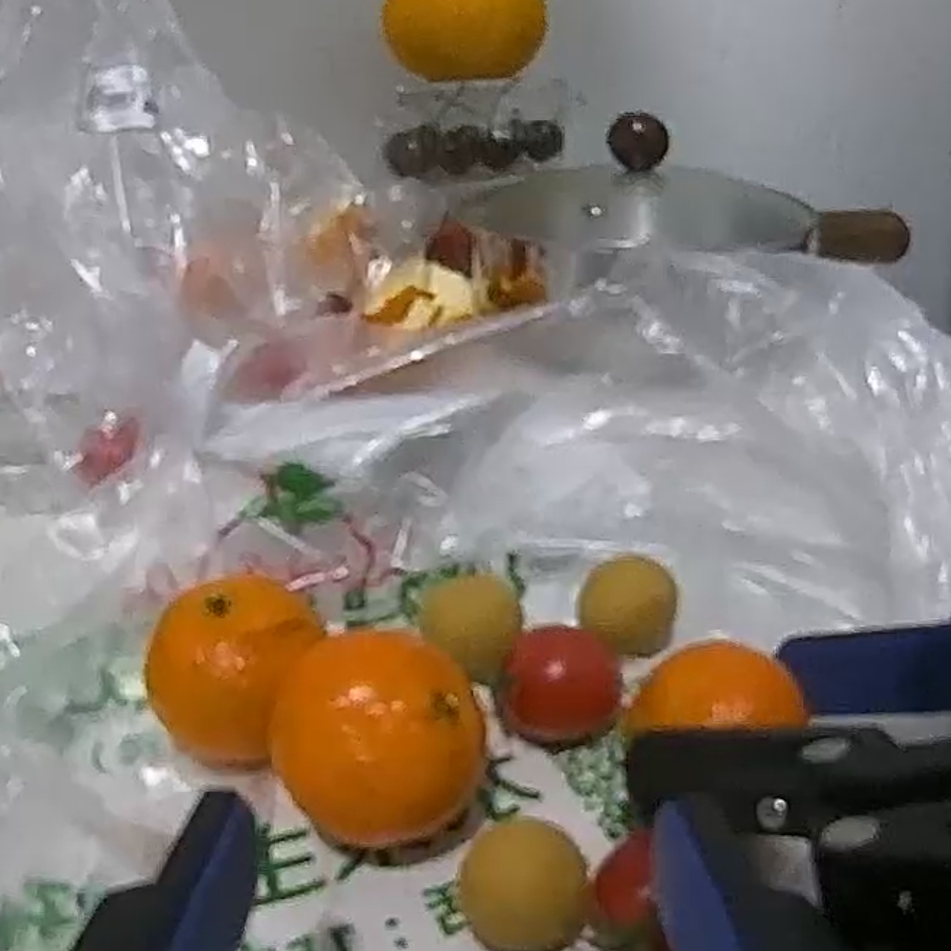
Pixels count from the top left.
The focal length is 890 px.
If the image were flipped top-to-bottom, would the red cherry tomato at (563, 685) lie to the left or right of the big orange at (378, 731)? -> right
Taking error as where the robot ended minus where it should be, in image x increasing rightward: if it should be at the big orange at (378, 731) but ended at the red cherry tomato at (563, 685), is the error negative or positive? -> positive
